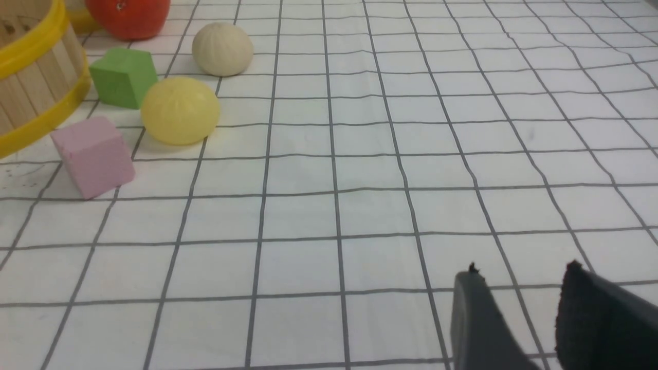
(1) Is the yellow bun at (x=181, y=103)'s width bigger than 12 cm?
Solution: No
